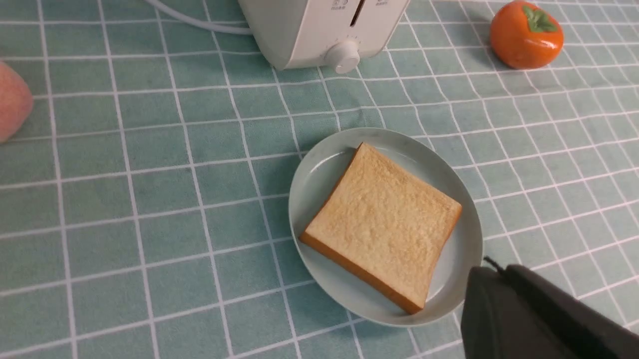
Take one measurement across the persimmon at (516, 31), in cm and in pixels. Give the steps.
True span ≈ 8.6 cm
Edges: (494, 16), (554, 58)
Apparent span = √((554 − 494)² + (58 − 16)²) = 73 px
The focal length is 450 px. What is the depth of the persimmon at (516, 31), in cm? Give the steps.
Distance = focal length × true span ÷ apparent span = 450 × 8.6 ÷ 73 = 53.0 cm
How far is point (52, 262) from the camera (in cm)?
30.2
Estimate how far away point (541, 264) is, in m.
0.449
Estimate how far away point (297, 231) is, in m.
0.366
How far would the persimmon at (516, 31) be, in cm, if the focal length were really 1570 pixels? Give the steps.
Distance = focal length × true span ÷ apparent span = 1570 × 8.6 ÷ 73 = 185.0 cm
